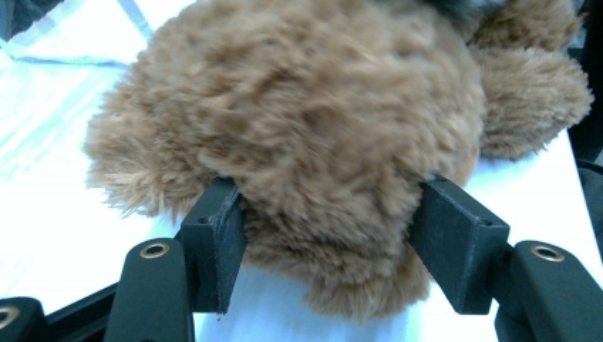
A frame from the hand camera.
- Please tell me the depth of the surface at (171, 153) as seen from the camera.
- I'd estimate 0.097 m.
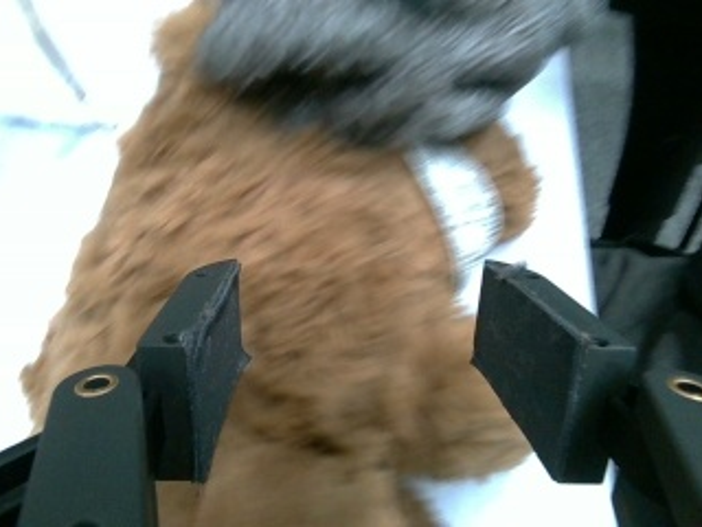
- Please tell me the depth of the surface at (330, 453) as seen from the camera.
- I'd estimate 0.140 m.
